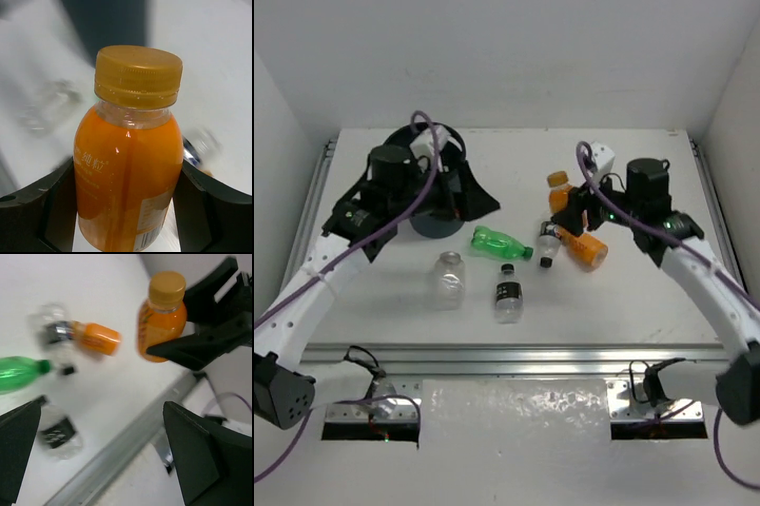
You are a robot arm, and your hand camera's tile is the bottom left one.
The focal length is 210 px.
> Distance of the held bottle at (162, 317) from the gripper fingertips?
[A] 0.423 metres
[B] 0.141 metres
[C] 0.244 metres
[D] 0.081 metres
B
